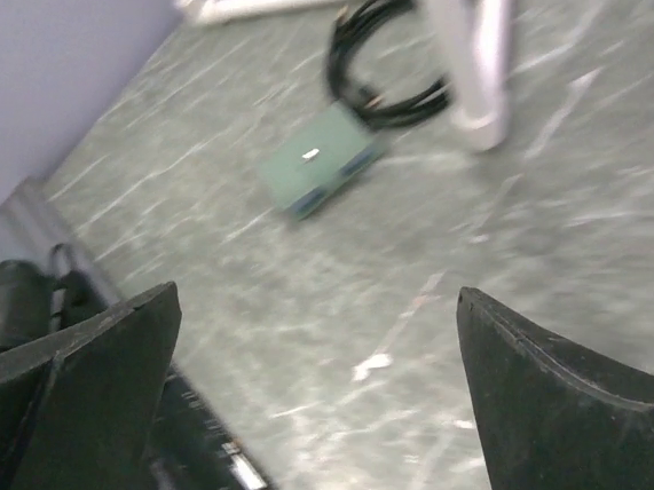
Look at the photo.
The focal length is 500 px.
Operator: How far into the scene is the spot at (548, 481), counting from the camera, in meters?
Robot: About 0.086m from the camera.
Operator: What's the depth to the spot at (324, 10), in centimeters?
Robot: Approximately 56.2cm.
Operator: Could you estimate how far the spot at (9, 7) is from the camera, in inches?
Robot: Close to 21.7in.
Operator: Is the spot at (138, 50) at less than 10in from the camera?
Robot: No.
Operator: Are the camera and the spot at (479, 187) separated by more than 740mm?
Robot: No.
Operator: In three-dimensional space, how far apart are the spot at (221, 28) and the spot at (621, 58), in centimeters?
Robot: roughly 45.8cm
